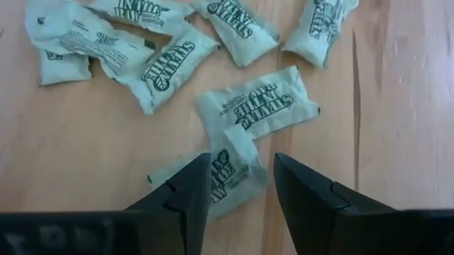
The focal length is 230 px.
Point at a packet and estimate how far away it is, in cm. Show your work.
Location: (313, 39)
Edge pixels: (302, 16), (340, 35)
Apparent span = √((340 - 302)² + (35 - 16)²) = 42 px
Physical span ≈ 2.4 cm
Depth = focal length · physical span / apparent span = 230 · 2.4 / 42 = 13.1 cm
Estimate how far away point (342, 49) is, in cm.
13.3
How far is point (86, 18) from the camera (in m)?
0.13
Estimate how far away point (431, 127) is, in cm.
12.1
